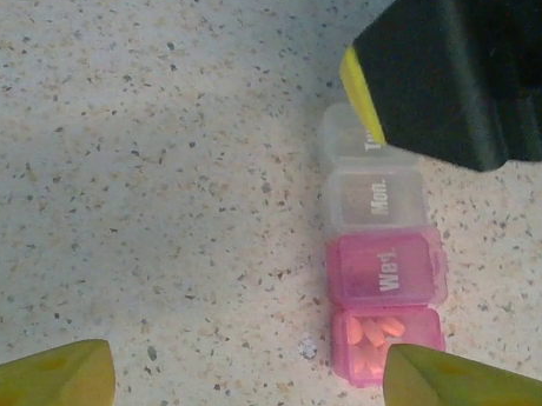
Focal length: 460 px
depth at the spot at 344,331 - 0.179 metres
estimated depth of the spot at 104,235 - 0.192 metres
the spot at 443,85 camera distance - 0.131 metres
